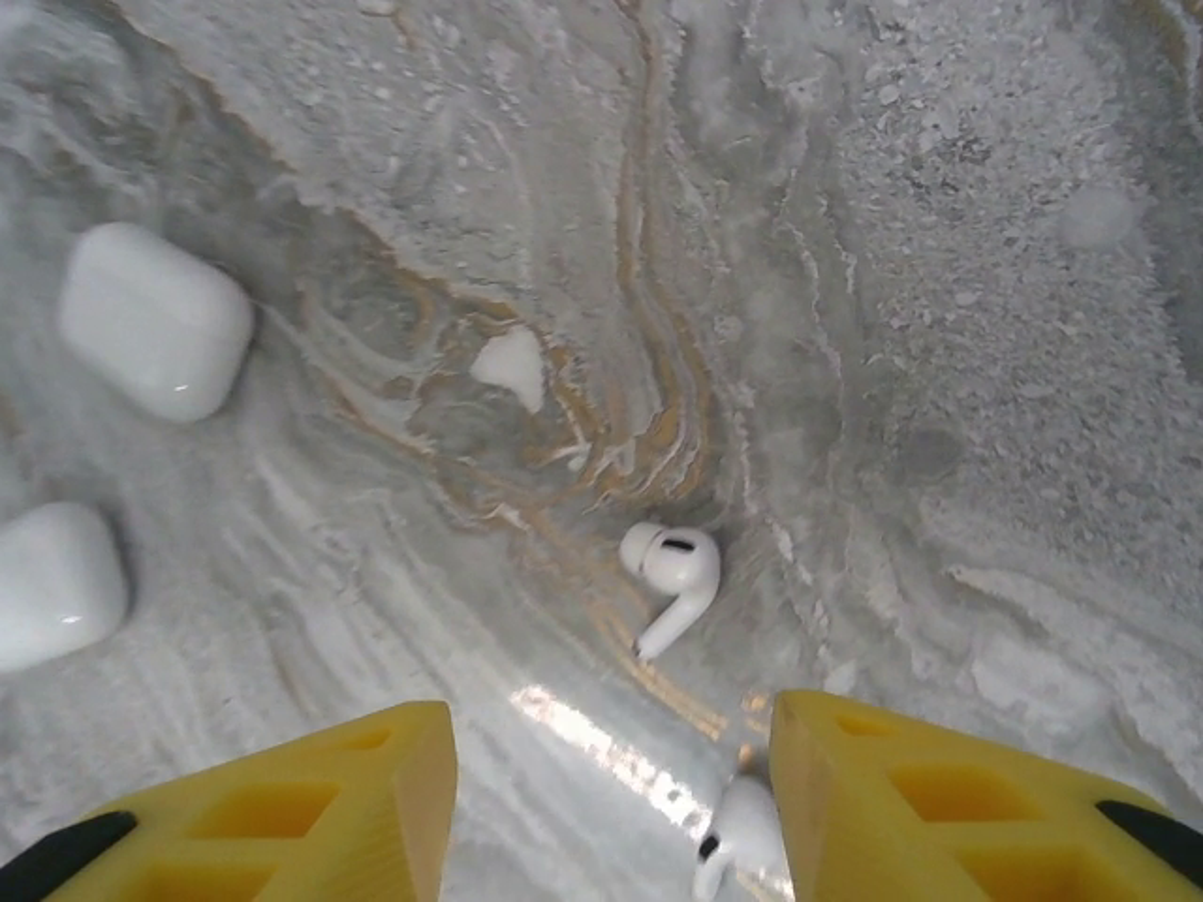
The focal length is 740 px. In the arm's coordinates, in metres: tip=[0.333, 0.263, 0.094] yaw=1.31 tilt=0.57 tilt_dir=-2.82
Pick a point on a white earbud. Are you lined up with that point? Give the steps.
White earbud: at (671, 574)
Going straight down, the gripper lands at: (723, 614)
Offset right in the picture ≈ -0.008 m
Offset up in the picture ≈ 0.010 m
Picture right, in the arm's axes = (cos(yaw), sin(yaw)) = (cos(1.31), sin(1.31)) = (0.258, 0.966)
Picture up, in the arm's axes = (-sin(yaw), cos(yaw)) = (-0.966, 0.258)
Move = offset right × picture right + offset up × picture up = -0.008 × (0.258, 0.966) + 0.010 × (-0.966, 0.258) = (-0.012, -0.005) m
Target = tip + move = (0.333, 0.263) + (-0.012, -0.005) = (0.321, 0.258) m
Length of the move = √((-0.012)² + (-0.005)²) = 0.013 m
Lined up (within 0.02 m)? 0.013 < 0.02, so yes
